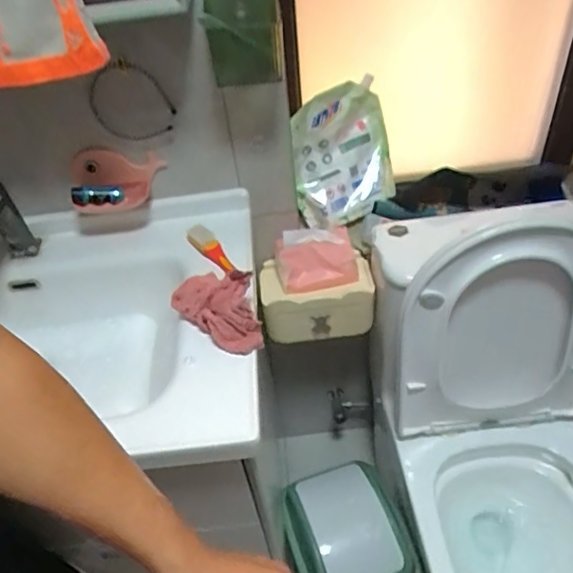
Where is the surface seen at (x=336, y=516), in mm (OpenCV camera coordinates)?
(99, 452, 1033)

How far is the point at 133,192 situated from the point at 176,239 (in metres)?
0.110

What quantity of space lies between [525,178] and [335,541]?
0.844 metres

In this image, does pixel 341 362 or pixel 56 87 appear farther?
pixel 341 362

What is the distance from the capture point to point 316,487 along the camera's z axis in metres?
1.072

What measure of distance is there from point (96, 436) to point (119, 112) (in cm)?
59.8

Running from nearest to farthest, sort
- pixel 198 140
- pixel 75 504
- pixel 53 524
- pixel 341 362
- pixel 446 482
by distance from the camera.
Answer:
pixel 75 504 → pixel 53 524 → pixel 198 140 → pixel 446 482 → pixel 341 362

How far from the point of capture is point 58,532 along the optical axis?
2.557 ft

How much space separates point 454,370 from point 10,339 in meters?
0.781

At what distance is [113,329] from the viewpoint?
93.3 cm

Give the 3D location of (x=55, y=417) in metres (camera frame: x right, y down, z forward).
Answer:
(-0.173, 0.099, 0.395)

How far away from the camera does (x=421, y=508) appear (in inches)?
42.31

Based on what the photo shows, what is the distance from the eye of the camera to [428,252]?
85.8 cm

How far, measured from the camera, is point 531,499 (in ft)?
3.545

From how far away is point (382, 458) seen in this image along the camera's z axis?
1422mm

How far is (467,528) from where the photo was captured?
1.114m

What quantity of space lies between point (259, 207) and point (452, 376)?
1.569 ft

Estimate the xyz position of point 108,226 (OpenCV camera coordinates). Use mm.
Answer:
(-322, -108, 952)

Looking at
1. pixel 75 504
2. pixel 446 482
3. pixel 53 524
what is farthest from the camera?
pixel 446 482

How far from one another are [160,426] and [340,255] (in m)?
0.473

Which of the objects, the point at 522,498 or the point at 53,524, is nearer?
the point at 53,524

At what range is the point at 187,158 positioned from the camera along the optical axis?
92.1 cm

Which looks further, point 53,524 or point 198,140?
point 198,140
